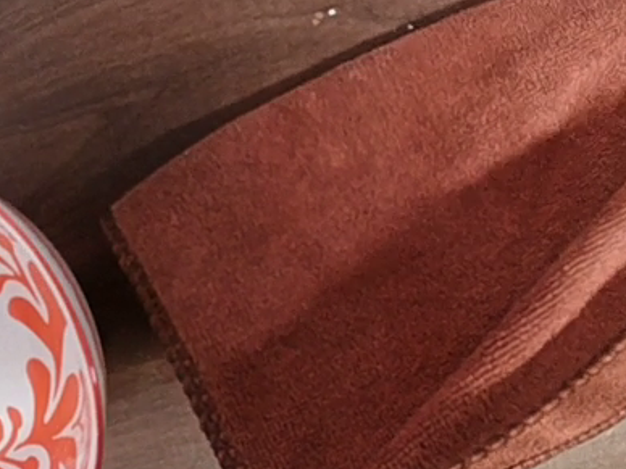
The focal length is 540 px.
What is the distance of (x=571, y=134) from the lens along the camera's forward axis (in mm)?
163

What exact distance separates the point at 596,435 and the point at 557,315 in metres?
0.072

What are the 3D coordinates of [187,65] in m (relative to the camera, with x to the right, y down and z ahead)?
(-0.037, -0.052, 0.158)

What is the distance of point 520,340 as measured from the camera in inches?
5.58

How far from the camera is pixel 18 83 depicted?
0.506 feet

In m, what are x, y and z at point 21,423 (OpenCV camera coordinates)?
(-0.091, 0.058, 0.145)

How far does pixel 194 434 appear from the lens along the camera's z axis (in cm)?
16.8

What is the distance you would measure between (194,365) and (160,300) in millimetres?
21

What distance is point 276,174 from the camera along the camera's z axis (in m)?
0.159

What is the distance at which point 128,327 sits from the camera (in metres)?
0.164

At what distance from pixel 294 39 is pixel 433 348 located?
100 millimetres

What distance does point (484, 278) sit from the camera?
0.155 m

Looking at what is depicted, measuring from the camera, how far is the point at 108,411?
0.543 ft

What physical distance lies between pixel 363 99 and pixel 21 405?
14.2 centimetres

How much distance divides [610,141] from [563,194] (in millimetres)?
27

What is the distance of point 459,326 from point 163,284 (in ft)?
0.280

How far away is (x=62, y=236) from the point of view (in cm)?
15.9

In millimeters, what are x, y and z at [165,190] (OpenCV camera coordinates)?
(-44, -13, 157)
